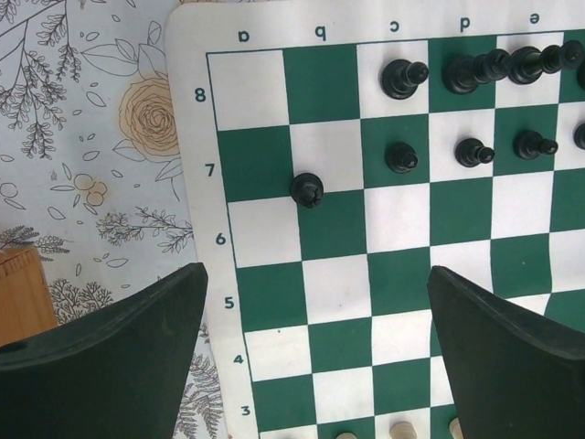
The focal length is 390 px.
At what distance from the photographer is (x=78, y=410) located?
0.244 ft

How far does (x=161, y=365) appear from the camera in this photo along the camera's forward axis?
110 millimetres

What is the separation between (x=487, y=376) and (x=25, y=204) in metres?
0.22

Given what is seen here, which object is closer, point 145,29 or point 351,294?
point 145,29

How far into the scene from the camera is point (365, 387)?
240 millimetres

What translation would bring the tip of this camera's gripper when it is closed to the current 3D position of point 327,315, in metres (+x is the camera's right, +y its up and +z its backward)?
(0.011, -0.035, -0.078)

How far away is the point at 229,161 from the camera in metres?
0.21

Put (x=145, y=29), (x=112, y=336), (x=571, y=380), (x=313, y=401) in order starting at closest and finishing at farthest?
(x=571, y=380), (x=112, y=336), (x=145, y=29), (x=313, y=401)

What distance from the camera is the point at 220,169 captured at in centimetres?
20.7

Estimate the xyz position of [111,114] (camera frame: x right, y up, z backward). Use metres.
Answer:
(-0.089, 0.052, -0.202)

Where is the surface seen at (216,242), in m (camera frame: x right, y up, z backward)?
(-0.041, -0.013, -0.216)

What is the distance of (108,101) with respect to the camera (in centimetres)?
20.0

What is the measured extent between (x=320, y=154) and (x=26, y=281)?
16.0 cm

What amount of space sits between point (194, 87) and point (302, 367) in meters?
0.17

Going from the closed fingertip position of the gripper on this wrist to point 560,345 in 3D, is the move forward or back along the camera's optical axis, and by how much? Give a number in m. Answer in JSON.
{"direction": "back", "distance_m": 0.079}

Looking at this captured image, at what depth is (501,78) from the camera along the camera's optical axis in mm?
164

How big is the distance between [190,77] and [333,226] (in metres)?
0.10

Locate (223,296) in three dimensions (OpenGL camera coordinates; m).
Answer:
(-0.038, -0.043, -0.223)

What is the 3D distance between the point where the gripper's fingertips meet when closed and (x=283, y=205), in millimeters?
71

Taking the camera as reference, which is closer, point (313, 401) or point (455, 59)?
point (455, 59)

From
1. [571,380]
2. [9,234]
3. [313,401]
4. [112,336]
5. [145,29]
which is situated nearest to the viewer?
[571,380]

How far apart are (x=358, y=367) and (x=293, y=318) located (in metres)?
0.05

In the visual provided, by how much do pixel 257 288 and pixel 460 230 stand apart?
120mm

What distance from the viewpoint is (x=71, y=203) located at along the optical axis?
8.32 inches

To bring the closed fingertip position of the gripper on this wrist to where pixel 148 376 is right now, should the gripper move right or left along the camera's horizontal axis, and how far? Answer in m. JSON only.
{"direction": "left", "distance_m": 0.047}

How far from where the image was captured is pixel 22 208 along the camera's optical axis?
0.21m

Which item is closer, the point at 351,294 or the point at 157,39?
the point at 157,39
